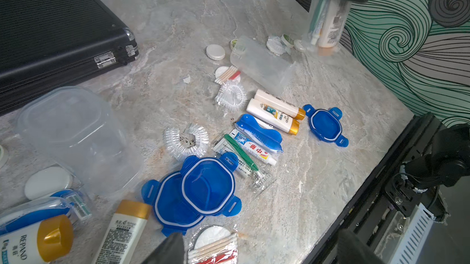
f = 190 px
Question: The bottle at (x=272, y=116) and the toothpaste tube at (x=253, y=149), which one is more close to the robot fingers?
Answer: The toothpaste tube.

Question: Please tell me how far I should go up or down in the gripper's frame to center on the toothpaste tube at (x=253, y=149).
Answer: Down by 4.3 inches.

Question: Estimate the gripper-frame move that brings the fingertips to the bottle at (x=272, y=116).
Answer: Right by 1.1 inches, down by 2.8 inches, forward by 12.2 inches.

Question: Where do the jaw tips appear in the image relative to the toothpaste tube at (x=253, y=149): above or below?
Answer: Below.

